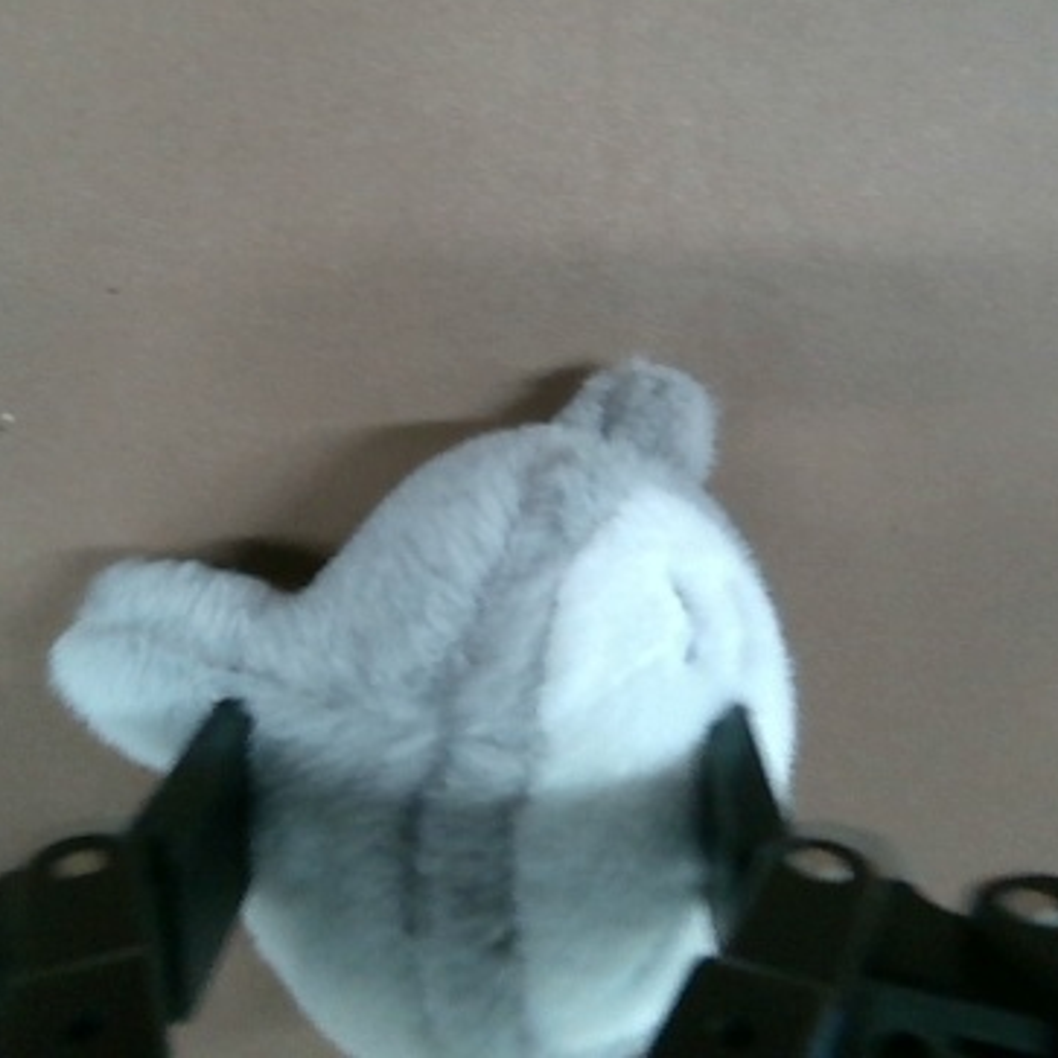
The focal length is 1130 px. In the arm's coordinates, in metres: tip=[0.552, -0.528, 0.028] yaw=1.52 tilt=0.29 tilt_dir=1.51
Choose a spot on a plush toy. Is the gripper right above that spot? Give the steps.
Plush toy: at (485, 700)
Spot straight below the gripper: (477, 798)
Gap right in the picture ~ -0.004 m
Gap up in the picture ~ 0.024 m
Picture right, in the arm's axes = (cos(yaw), sin(yaw)) = (cos(1.52), sin(1.52)) = (0.051, 0.999)
Picture up, in the arm's axes = (-sin(yaw), cos(yaw)) = (-0.999, 0.051)
Move = gap right * picture right + gap up * picture up = -0.004 * (0.051, 0.999) + 0.024 * (-0.999, 0.051) = (-0.024, -0.003) m
New position = tip + move = (0.552, -0.528) + (-0.024, -0.003) = (0.528, -0.531) m
Length of the move = sqrt((-0.024)**2 + (-0.003)**2) = 0.024 m
Lined up (within 0.02 m)? 0.024 >= 0.02, so no
